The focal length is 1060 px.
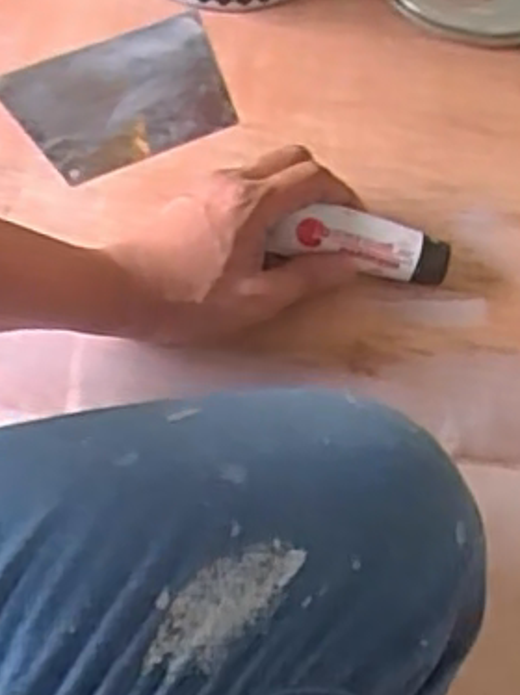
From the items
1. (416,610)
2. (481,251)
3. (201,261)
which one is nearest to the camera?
(416,610)

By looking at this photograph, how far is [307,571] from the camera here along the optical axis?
0.35m

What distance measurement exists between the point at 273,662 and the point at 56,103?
1.371 feet

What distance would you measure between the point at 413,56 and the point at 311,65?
0.07m

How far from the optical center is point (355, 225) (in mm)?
583

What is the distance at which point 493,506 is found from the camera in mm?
528

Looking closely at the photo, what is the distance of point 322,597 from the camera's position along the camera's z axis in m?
0.35

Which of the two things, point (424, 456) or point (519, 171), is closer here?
point (424, 456)

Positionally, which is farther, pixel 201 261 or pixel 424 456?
pixel 201 261

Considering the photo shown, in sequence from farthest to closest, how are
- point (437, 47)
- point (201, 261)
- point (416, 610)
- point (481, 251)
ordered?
1. point (437, 47)
2. point (481, 251)
3. point (201, 261)
4. point (416, 610)

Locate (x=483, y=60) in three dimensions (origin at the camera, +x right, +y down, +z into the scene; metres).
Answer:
(0.147, -0.189, 0.678)

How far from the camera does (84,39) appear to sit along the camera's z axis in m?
0.68

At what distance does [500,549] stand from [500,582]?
1.7 cm

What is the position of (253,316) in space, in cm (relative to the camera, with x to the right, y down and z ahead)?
(-0.3, -1.6, 54.5)

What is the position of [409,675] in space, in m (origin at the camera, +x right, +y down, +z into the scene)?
(0.050, 0.109, 0.361)

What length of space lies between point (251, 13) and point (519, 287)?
257 mm

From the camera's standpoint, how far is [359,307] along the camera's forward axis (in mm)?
584

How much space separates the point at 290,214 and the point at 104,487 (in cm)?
25.1

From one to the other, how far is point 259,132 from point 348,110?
0.06 metres

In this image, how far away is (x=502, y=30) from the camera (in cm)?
68.4

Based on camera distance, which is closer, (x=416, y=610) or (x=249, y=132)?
(x=416, y=610)

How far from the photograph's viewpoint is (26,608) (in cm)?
34.1

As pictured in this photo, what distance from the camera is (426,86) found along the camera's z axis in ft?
2.17
